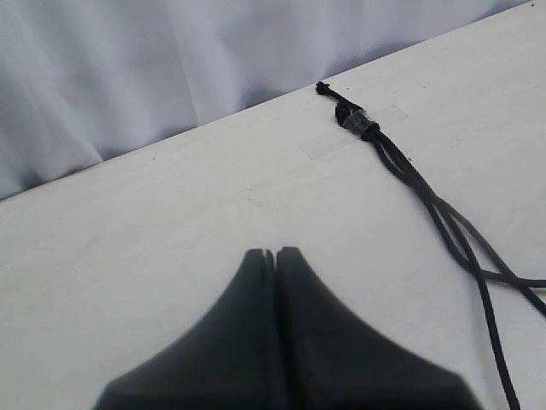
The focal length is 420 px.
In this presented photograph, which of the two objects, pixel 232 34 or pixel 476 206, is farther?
pixel 232 34

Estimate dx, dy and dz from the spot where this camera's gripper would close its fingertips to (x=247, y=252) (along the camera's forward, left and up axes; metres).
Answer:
(0.306, 0.026, -0.036)

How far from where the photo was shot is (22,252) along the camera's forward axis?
1.524 ft

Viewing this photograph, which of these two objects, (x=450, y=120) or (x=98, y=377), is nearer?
(x=98, y=377)

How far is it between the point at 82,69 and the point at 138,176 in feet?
0.45

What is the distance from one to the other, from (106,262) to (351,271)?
0.829 feet

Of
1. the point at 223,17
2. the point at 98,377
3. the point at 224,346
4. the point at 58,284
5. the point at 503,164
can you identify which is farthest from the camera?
the point at 223,17

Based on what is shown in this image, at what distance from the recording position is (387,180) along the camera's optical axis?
1.547 ft

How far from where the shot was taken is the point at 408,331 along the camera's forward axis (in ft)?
1.17

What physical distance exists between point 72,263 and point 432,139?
429 millimetres

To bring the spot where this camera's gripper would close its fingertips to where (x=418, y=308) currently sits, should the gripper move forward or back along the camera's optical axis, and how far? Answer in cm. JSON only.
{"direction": "forward", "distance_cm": 24.9}

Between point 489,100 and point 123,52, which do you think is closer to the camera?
point 123,52

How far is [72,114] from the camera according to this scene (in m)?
0.49

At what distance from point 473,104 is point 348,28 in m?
0.20

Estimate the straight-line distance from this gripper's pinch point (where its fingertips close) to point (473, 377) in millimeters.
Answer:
282

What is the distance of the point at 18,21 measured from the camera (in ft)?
1.34

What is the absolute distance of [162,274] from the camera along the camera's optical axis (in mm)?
423

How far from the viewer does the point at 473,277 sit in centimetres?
38.2

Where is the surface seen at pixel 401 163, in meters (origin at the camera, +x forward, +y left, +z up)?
(0.479, -0.148, 0.025)

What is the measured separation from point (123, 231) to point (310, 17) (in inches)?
14.06

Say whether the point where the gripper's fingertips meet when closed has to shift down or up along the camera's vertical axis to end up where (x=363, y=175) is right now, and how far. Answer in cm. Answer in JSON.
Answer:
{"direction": "up", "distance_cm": 4.4}

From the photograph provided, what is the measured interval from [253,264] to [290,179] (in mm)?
387

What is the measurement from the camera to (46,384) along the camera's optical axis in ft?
1.19

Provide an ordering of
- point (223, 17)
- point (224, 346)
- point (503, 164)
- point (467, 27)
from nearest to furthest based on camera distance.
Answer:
point (224, 346), point (503, 164), point (223, 17), point (467, 27)

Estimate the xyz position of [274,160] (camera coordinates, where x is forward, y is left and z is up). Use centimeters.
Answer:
(51.6, -0.3, 3.2)

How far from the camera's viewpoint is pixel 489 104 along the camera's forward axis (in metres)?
0.54

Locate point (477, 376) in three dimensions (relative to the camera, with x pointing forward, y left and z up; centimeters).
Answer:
(32.7, -15.8, -14.6)
